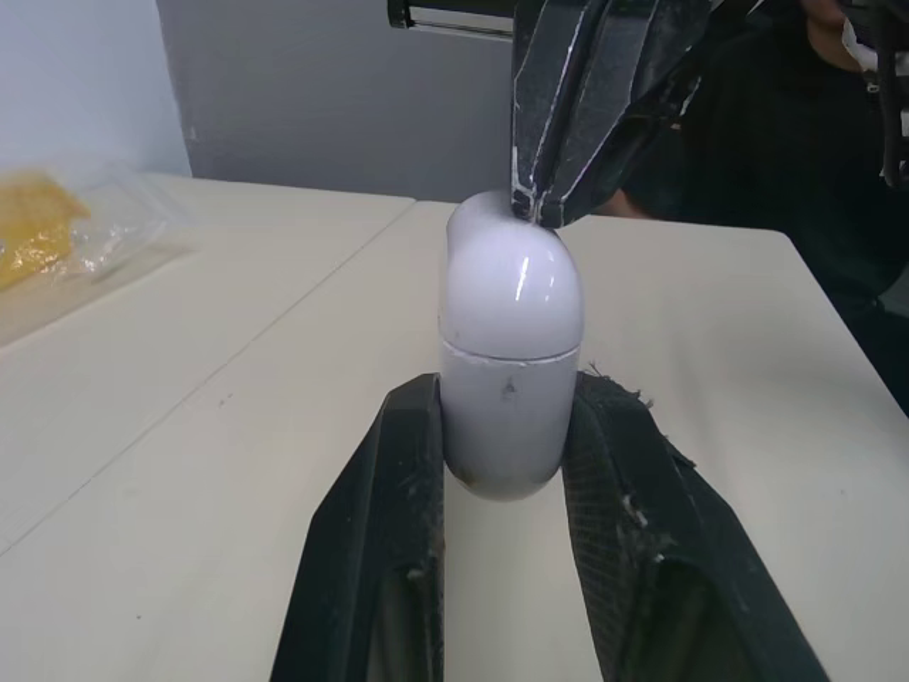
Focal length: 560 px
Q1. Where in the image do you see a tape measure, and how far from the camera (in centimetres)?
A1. no tape measure in this image

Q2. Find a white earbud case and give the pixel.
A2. (510, 364)

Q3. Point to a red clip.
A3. not in frame

